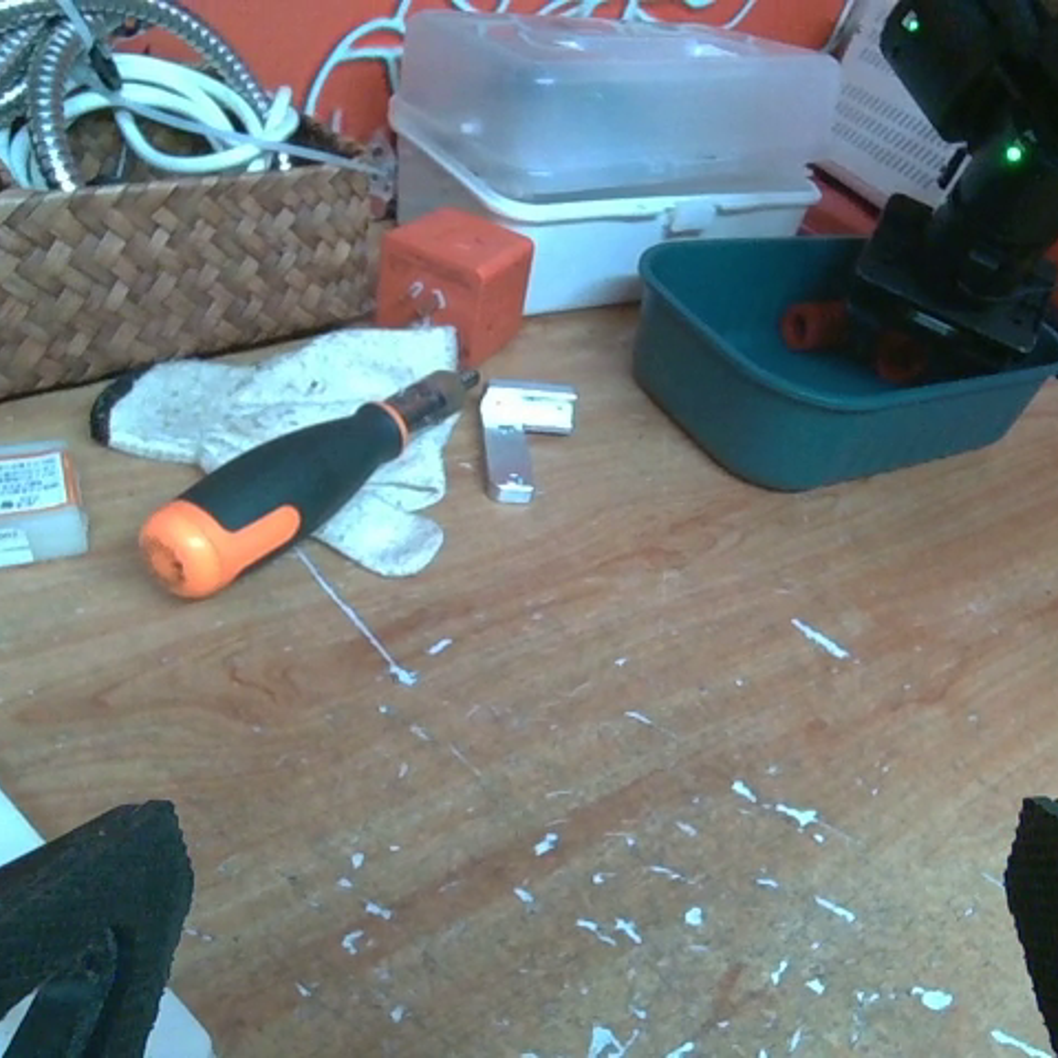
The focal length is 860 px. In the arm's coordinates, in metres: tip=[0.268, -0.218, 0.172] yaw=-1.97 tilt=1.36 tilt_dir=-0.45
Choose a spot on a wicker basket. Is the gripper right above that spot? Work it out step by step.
Wicker basket: at (14, 292)
Going straight down, the gripper lands: below the picture
Error right in the picture ≈ -0.212 m
Error up in the picture ≈ 0.264 m
Picture right, in the arm's axes = (cos(yaw), sin(yaw)) = (cos(-1.97), sin(-1.97)) = (-0.389, -0.921)
Picture up, in the arm's axes = (-sin(yaw), cos(yaw)) = (0.921, -0.389)
Move = error right × picture right + error up × picture up = -0.212 × (-0.389, -0.921) + 0.264 × (0.921, -0.389) = (0.326, 0.093) m
New position = tip + move = (0.268, -0.218) + (0.326, 0.093) = (0.594, -0.125) m
Length of the move = √(0.326² + 0.093²) = 0.339 m
Lined up (within 0.02 m)? 0.339 ≥ 0.02, so no
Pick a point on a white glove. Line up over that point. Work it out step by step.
White glove: at (201, 413)
Going straight down, the gripper lands: below the picture
Error right in the picture ≈ -0.147 m
Error up in the picture ≈ 0.271 m
Picture right, in the arm's axes = (cos(yaw), sin(yaw)) = (cos(-1.97), sin(-1.97)) = (-0.389, -0.921)
Picture up, in the arm's axes = (-sin(yaw), cos(yaw)) = (0.921, -0.389)
Move = error right × picture right + error up × picture up = -0.147 × (-0.389, -0.921) + 0.271 × (0.921, -0.389) = (0.307, 0.030) m
New position = tip + move = (0.268, -0.218) + (0.307, 0.030) = (0.575, -0.188) m
Length of the move = √(0.307² + 0.030²) = 0.308 m
Lined up before moving (within 0.02 m)? 0.308 ≥ 0.02, so no
